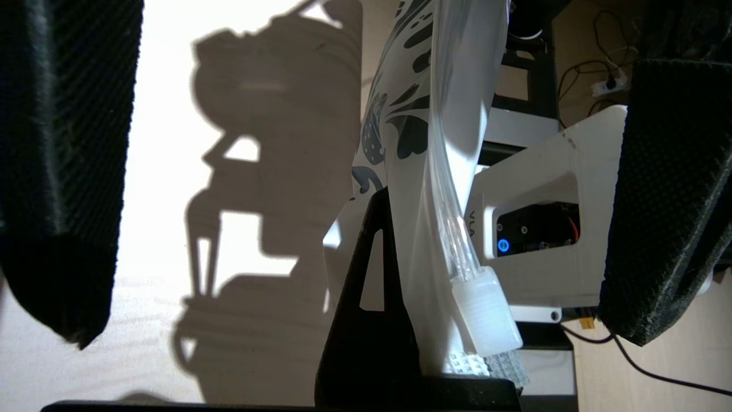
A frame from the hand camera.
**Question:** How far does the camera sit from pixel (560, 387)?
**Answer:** It's roughly 465 mm from the lens.

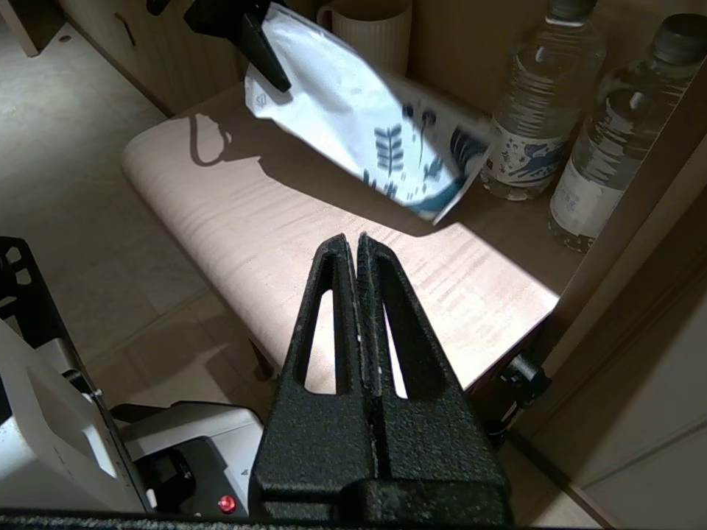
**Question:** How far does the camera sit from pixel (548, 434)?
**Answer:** It's roughly 933 mm from the lens.

